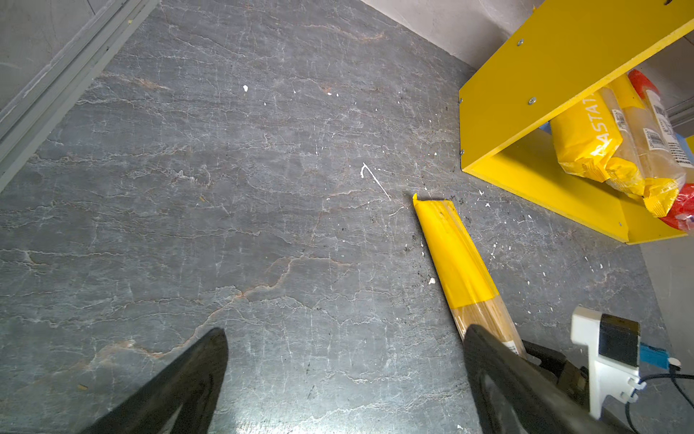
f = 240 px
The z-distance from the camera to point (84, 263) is 229 mm.
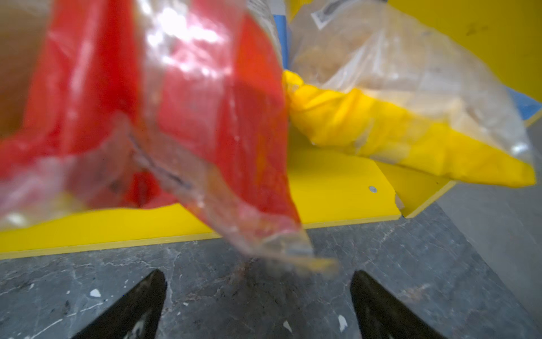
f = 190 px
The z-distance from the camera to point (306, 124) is 65 mm.
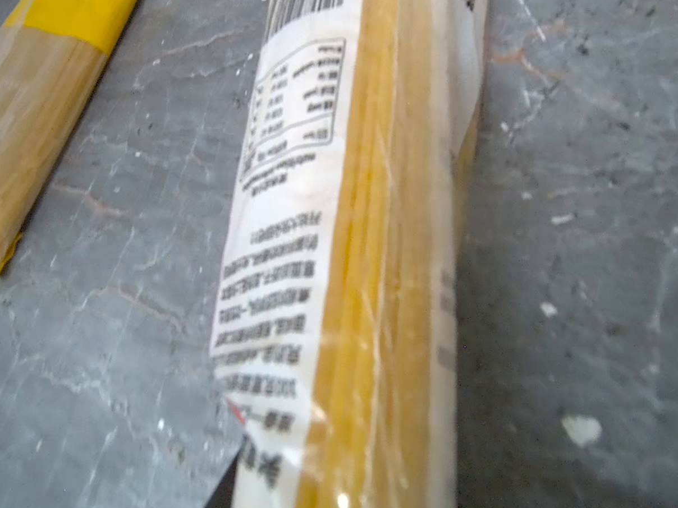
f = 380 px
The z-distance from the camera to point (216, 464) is 115 mm.
